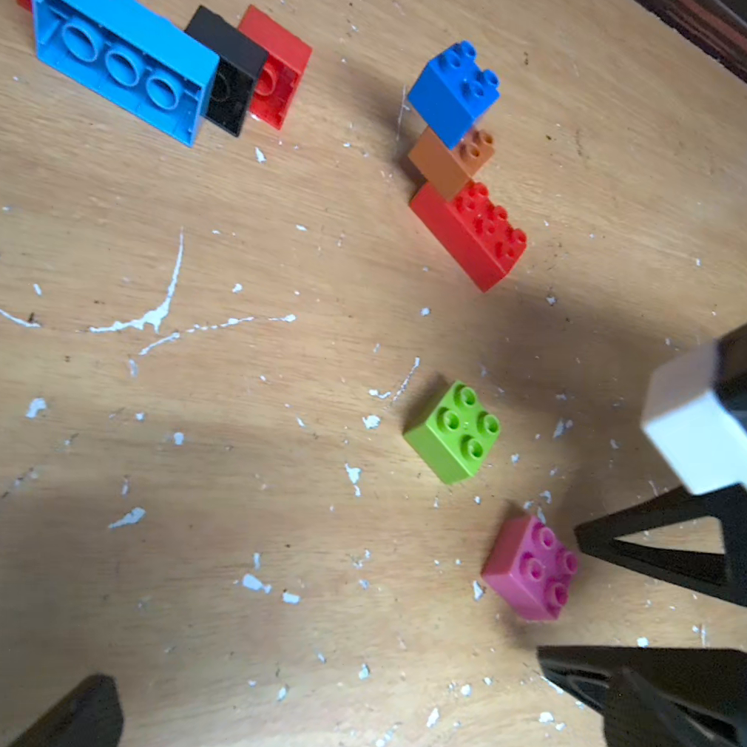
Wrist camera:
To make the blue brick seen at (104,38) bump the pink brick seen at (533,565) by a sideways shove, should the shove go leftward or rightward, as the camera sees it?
rightward
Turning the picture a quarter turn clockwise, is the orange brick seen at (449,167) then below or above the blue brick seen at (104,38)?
below
